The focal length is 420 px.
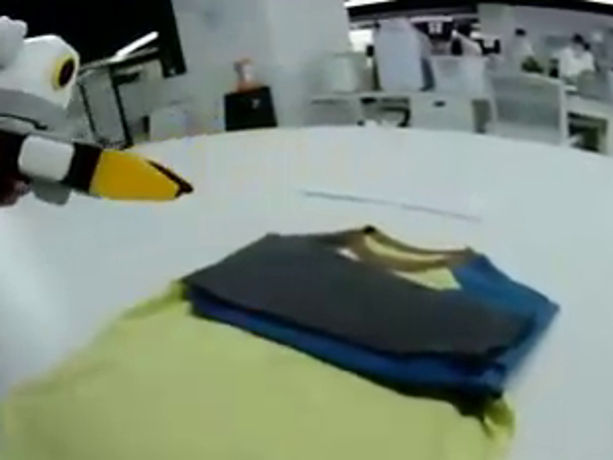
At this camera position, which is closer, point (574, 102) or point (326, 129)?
point (326, 129)

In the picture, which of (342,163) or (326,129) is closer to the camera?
(342,163)

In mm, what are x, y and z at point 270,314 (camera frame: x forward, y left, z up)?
(345, 30, -70)

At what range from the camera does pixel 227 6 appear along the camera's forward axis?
115.56 inches

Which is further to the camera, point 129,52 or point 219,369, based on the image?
point 129,52

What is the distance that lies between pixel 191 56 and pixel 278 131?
2380 millimetres

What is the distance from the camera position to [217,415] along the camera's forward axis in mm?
250

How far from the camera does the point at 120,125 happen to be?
17.606 feet

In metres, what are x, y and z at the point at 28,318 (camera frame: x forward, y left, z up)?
(0.440, 0.350, -0.091)

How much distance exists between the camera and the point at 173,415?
0.835 ft

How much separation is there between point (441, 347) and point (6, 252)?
0.907 meters

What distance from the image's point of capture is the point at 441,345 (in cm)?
26.7

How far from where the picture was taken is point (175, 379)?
0.953ft

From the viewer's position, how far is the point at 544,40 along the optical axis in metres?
5.256

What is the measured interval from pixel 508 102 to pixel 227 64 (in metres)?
2.075

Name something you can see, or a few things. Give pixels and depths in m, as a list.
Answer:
- strip [391, 203]: 0.581 m

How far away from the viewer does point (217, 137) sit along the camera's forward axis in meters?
1.552

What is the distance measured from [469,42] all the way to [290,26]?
7.326 feet
